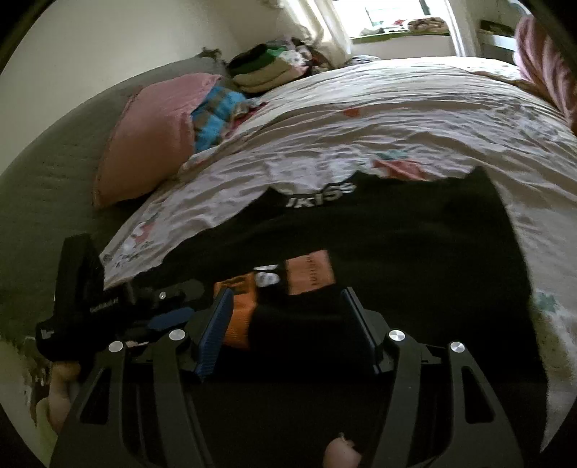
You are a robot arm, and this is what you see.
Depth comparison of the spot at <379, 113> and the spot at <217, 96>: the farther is the spot at <217, 96>.
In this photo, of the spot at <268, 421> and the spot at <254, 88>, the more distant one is the spot at <254, 88>.
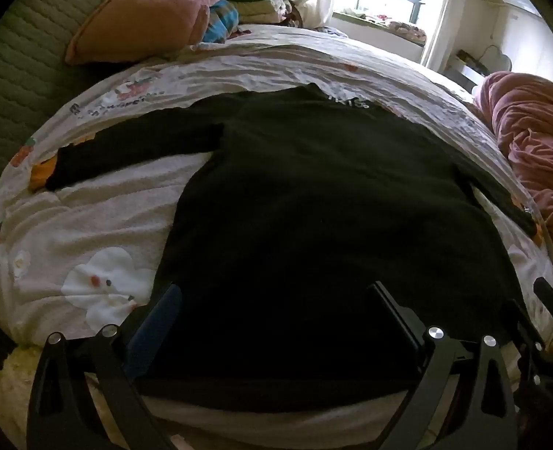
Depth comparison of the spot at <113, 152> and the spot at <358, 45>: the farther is the spot at <358, 45>.
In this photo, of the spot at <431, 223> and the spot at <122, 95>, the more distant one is the spot at <122, 95>.
